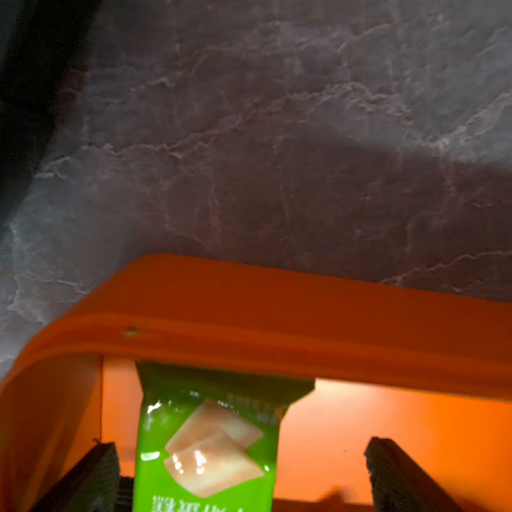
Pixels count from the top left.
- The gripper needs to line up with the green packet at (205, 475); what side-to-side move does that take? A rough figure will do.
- Left by 0.01 m.
